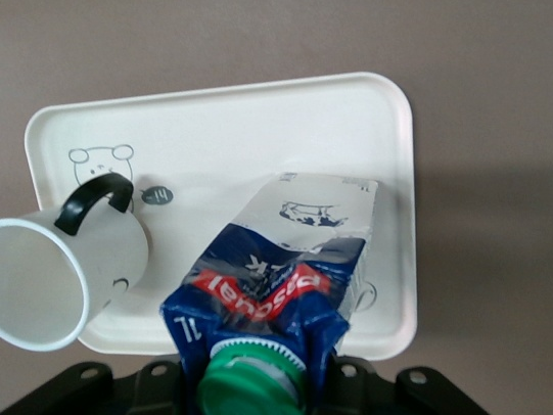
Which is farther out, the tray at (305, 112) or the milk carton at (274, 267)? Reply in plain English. The tray sits farther back.
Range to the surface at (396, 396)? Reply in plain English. Somewhere near 4.2 inches.
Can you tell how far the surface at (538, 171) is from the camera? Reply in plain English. Looks like 10.3 inches.
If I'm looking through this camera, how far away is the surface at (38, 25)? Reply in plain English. 12.3 inches or so.
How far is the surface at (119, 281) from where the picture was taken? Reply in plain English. Around 11.5 inches.
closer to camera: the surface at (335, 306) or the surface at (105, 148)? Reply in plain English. The surface at (335, 306) is the nearer one.
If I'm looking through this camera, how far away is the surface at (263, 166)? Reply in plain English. The camera is 11.8 inches from the surface at (263, 166).
